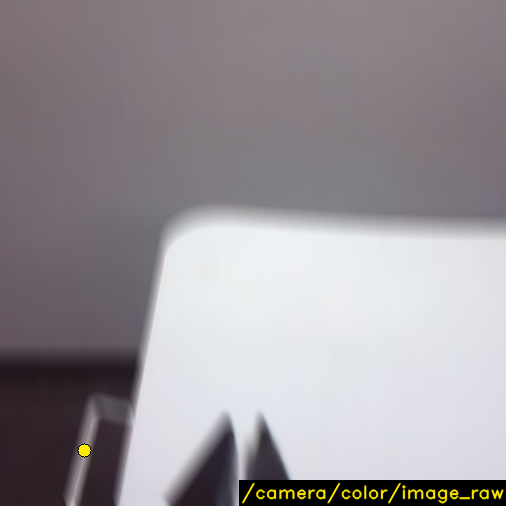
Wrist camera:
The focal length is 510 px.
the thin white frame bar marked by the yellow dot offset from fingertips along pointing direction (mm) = 157
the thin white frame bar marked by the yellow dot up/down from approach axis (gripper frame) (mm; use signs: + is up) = -200
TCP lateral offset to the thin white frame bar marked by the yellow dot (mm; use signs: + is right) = -127
